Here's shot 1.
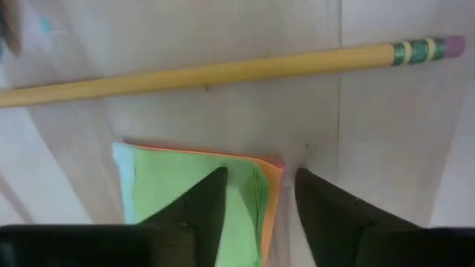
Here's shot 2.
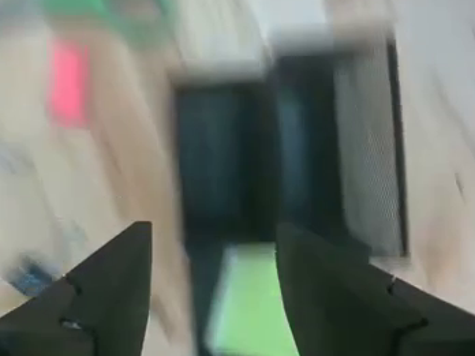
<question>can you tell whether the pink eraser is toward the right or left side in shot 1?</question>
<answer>right</answer>
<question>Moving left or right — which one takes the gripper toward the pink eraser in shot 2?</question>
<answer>left</answer>
